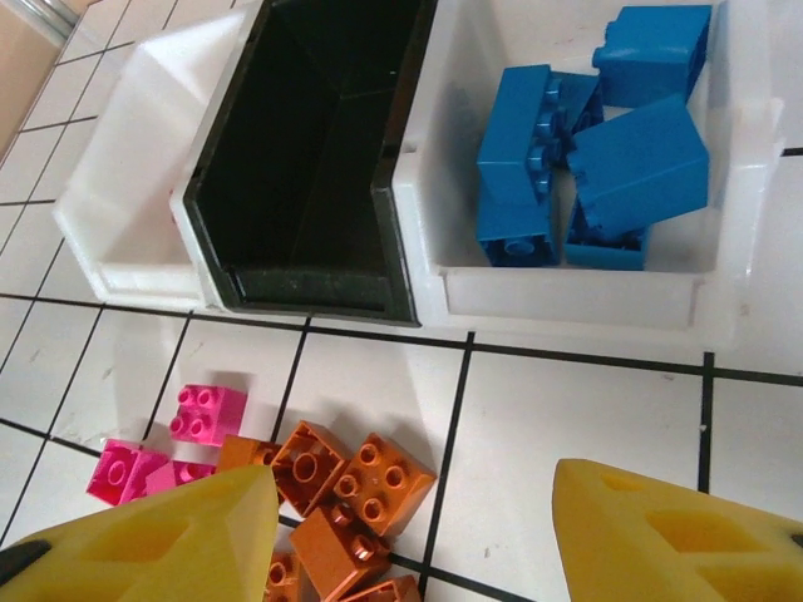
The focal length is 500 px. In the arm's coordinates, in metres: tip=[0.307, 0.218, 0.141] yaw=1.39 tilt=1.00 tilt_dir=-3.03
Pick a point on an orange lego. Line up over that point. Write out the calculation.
Orange lego: pixel (383, 483)
Where the gripper would land: (546, 523)
Error right in the image: about -0.062 m
Error up in the image: about 0.017 m
Image right, in the arm's axes = (cos(yaw), sin(yaw)) = (cos(1.39), sin(1.39)) = (0.180, 0.984)
Image up, in the arm's axes = (-sin(yaw), cos(yaw)) = (-0.984, 0.180)
Move = error right * image right + error up * image up = -0.062 * (0.180, 0.984) + 0.017 * (-0.984, 0.180) = (-0.028, -0.058) m
New position = tip + move = (0.307, 0.218) + (-0.028, -0.058) = (0.279, 0.160) m
Length of the move = sqrt((-0.028)^2 + (-0.058)^2) = 0.064 m
Lined up before the move (within 0.02 m)? 0.064 >= 0.02, so no
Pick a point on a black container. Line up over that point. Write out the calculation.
Black container: pixel (289, 200)
Where the gripper would land: (546, 523)
Error right in the image: about -0.122 m
Error up in the image: about 0.184 m
Image right, in the arm's axes = (cos(yaw), sin(yaw)) = (cos(1.39), sin(1.39)) = (0.180, 0.984)
Image up, in the arm's axes = (-sin(yaw), cos(yaw)) = (-0.984, 0.180)
Move = error right * image right + error up * image up = -0.122 * (0.180, 0.984) + 0.184 * (-0.984, 0.180) = (-0.203, -0.087) m
New position = tip + move = (0.307, 0.218) + (-0.203, -0.087) = (0.104, 0.131) m
Length of the move = sqrt((-0.203)^2 + (-0.087)^2) = 0.221 m
Lined up before the move (within 0.02 m)? 0.221 >= 0.02, so no
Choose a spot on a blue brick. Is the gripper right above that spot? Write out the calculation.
Blue brick: pixel (586, 250)
Where the gripper would land: (546, 523)
Error right in the image: about 0.037 m
Error up in the image: about 0.101 m
Image right, in the arm's axes = (cos(yaw), sin(yaw)) = (cos(1.39), sin(1.39)) = (0.180, 0.984)
Image up, in the arm's axes = (-sin(yaw), cos(yaw)) = (-0.984, 0.180)
Move = error right * image right + error up * image up = 0.037 * (0.180, 0.984) + 0.101 * (-0.984, 0.180) = (-0.093, 0.055) m
New position = tip + move = (0.307, 0.218) + (-0.093, 0.055) = (0.214, 0.273) m
Length of the move = sqrt((-0.093)^2 + 0.055^2) = 0.108 m
Lined up (within 0.02 m)? 0.108 >= 0.02, so no
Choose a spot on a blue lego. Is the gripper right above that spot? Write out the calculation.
Blue lego: pixel (640, 166)
Where the gripper would land: (546, 523)
Error right in the image: about 0.061 m
Error up in the image: about 0.110 m
Image right, in the arm's axes = (cos(yaw), sin(yaw)) = (cos(1.39), sin(1.39)) = (0.180, 0.984)
Image up, in the arm's axes = (-sin(yaw), cos(yaw)) = (-0.984, 0.180)
Move = error right * image right + error up * image up = 0.061 * (0.180, 0.984) + 0.110 * (-0.984, 0.180) = (-0.097, 0.080) m
New position = tip + move = (0.307, 0.218) + (-0.097, 0.080) = (0.210, 0.298) m
Length of the move = sqrt((-0.097)^2 + 0.080^2) = 0.126 m
Lined up (within 0.02 m)? 0.126 >= 0.02, so no
